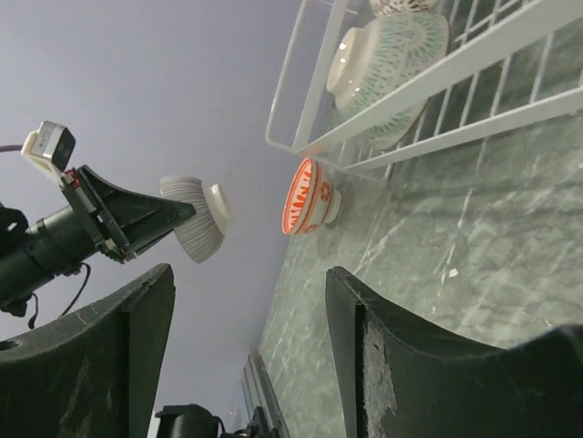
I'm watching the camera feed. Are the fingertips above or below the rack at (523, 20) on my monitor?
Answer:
below
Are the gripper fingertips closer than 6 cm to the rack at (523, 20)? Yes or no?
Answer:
no
